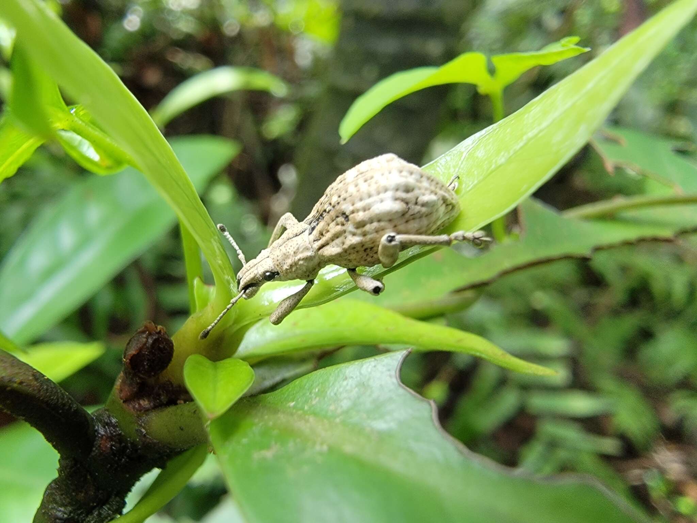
1. Please report the distance between the lens and the green leaf seen at [366, 333]. [cm]
3.3 centimetres
2. does the camera sit more than 6.2 centimetres from the weevil seen at [353, 231]
Yes or no?
no
3. How far away from the viewer does point [359, 183] sit? [cm]
3.9 centimetres
4. Depth reading at point [180, 428]? [cm]
2.9 centimetres
5. What is the distance between the weevil seen at [353, 231] and the green leaf seen at [366, 333], measured point to point? [cm]
1.0 centimetres
